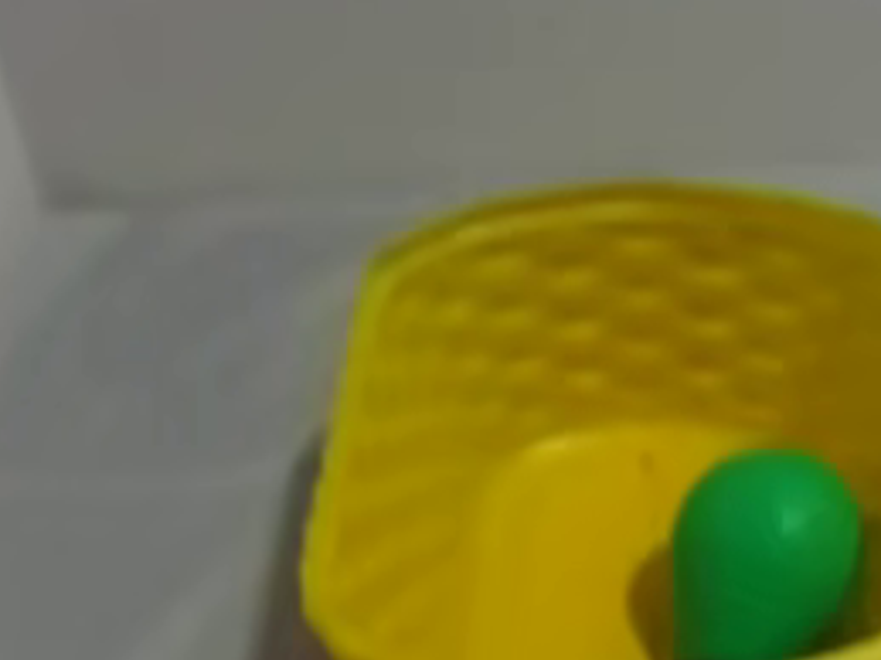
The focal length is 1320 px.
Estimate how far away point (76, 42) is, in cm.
64.5
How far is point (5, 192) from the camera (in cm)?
66.3
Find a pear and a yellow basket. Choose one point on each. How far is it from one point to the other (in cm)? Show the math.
Pear: at (763, 552), depth ≈ 41.9 cm
Yellow basket: at (369, 409), depth ≈ 43.0 cm
Gap across the image ≈ 13.6 cm
Depth gap = 43.0 − 41.9 = 1.1 cm
Distance = √(gap across the image² + depth gap²) = √(13.6² + 1.1²) = 13.6 cm
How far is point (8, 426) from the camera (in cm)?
57.2
